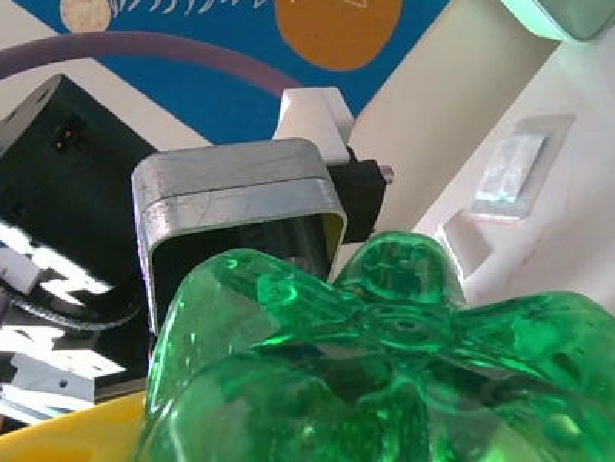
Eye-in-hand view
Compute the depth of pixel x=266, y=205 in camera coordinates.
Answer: 0.128 m.
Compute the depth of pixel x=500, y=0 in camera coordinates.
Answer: 0.733 m.
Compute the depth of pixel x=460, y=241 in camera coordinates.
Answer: 0.659 m.
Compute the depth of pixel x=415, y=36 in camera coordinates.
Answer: 0.728 m.
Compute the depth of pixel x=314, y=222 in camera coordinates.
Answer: 0.138 m.
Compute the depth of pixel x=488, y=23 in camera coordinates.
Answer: 0.744 m.
